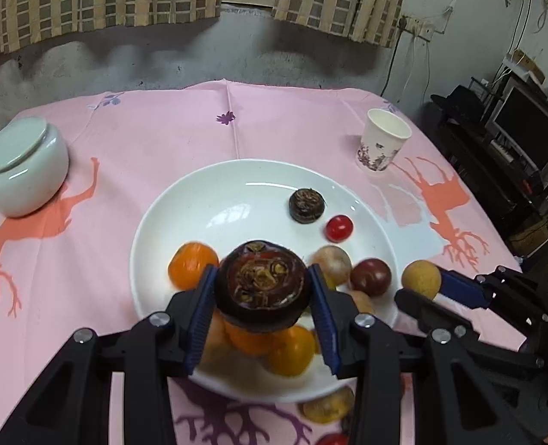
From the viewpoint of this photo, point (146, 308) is 7.2 in away.
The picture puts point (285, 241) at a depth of 11.0 in.
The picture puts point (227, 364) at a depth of 7.3 in.
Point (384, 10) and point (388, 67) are 13.4 in apart.
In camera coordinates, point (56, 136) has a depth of 9.2 in.
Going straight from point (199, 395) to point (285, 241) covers 6.9 in.
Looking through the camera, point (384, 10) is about 24.1 in away.
